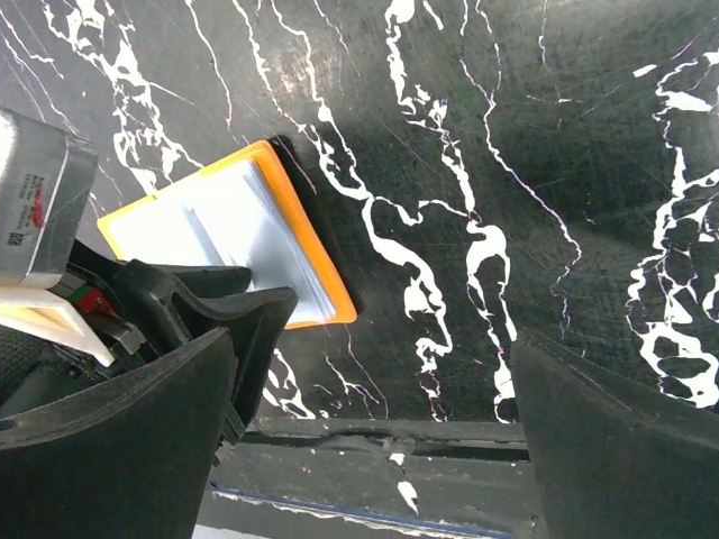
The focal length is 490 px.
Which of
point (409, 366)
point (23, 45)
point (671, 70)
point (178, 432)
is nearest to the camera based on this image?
point (178, 432)

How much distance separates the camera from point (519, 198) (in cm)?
19.1

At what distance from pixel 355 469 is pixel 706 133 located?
0.29m

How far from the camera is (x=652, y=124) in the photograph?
15.7 cm

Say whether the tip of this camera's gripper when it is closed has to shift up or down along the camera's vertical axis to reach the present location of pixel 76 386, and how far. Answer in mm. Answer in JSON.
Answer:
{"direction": "down", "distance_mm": 19}

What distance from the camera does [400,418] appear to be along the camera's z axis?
0.950 feet

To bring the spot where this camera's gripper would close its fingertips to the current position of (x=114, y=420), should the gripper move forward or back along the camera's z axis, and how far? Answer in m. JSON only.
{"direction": "back", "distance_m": 0.067}

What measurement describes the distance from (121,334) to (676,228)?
189 mm

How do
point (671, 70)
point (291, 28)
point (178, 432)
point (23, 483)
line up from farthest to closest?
point (291, 28), point (671, 70), point (178, 432), point (23, 483)

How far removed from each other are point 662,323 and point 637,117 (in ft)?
0.27

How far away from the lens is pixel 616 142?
0.17m

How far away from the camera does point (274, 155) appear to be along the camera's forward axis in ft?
0.77

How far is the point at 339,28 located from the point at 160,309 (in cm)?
12.8

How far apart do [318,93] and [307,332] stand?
0.460 feet

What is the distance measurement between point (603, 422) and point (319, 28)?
0.18 m

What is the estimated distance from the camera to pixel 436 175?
0.20m

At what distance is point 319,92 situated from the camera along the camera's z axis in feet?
0.70

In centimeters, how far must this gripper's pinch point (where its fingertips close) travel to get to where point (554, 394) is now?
5.7

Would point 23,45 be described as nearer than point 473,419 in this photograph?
No

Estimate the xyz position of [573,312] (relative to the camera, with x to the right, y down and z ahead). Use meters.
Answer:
(0.091, 0.018, 0.203)

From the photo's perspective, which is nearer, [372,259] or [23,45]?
[372,259]

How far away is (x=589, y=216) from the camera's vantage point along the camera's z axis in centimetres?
18.1

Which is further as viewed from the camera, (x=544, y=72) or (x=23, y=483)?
(x=544, y=72)

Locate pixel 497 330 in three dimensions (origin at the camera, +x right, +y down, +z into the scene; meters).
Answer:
(0.065, 0.029, 0.226)

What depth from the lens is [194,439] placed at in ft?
0.38

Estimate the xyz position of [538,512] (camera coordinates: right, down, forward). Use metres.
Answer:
(0.103, 0.140, 0.274)

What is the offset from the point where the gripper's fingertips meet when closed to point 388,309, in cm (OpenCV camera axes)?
(1.1, 0.0, 10.4)
